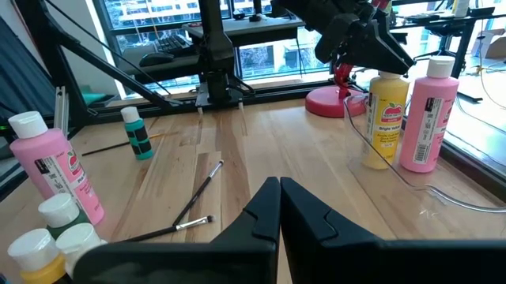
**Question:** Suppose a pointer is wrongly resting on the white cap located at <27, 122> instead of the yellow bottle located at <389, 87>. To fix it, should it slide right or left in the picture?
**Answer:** right

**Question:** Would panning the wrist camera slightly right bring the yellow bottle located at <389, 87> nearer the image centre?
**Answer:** yes

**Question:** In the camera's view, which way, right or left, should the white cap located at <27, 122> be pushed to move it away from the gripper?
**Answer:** left

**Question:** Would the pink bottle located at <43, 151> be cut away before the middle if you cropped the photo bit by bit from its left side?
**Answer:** yes

